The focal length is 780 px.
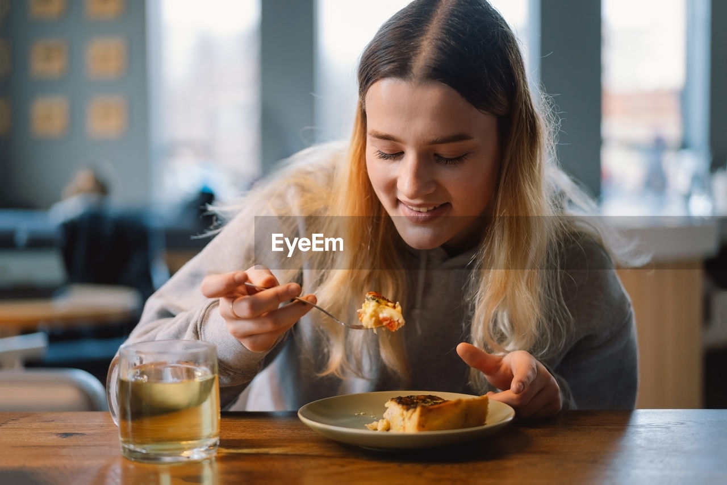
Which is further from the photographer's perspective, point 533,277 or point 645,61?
point 645,61

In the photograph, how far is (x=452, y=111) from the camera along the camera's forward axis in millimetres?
973

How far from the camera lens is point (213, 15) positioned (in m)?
5.39

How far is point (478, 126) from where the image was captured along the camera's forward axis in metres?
1.01

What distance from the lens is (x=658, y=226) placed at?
6.94ft

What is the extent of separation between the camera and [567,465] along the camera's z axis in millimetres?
713

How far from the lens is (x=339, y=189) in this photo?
3.79 feet

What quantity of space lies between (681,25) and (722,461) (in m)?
2.77

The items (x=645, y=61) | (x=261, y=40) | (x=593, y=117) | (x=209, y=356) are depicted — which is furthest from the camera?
(x=261, y=40)

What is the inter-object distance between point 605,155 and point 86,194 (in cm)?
234

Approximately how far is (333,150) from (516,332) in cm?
41

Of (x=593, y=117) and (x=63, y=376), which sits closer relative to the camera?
(x=63, y=376)

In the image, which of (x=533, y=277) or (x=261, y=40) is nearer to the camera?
(x=533, y=277)

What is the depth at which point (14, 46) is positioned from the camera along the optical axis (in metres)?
5.55

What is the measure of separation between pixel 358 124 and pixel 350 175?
2.9 inches

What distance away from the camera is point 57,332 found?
2.53 m

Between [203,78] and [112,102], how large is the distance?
25.6 inches

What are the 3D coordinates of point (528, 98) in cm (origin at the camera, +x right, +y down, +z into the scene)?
(23, -20, 108)

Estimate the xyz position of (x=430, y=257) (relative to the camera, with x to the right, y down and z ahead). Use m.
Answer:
(0.10, 0.02, 1.16)

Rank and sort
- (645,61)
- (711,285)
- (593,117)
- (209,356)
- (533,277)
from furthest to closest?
1. (645,61)
2. (711,285)
3. (593,117)
4. (533,277)
5. (209,356)

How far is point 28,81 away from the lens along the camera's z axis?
5.58 m

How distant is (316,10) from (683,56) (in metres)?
2.35

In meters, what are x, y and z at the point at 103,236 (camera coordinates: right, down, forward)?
(-0.86, -0.02, 2.60)
